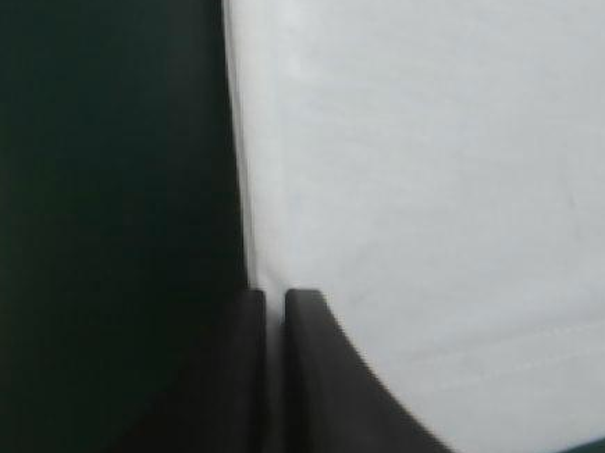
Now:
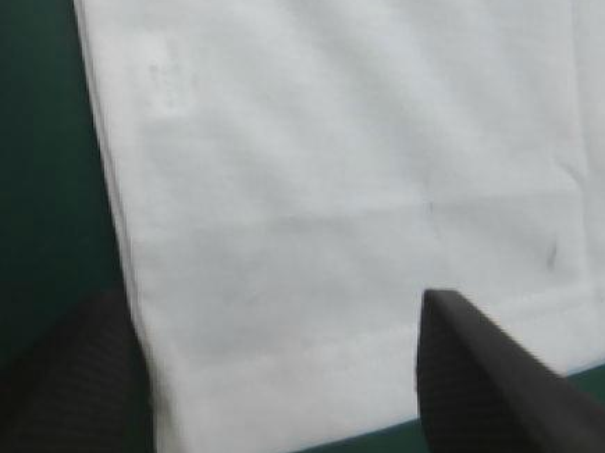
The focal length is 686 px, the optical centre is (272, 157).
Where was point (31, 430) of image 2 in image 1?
on the gripper
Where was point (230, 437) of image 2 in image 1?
hidden
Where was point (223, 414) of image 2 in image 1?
hidden
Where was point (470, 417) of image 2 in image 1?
on the gripper
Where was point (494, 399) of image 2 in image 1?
on the gripper
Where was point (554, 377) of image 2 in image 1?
on the gripper
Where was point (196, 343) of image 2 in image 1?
hidden
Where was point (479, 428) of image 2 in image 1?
on the gripper
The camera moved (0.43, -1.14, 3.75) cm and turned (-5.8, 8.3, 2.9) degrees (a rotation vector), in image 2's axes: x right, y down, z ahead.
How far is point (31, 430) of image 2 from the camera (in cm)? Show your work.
Match in image 1: it moves with the camera, so can't triangulate
Depth ≈ 7.6 cm
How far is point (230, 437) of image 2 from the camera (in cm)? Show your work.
Match in image 1: hidden, so can't triangulate
Depth ≈ 16.5 cm
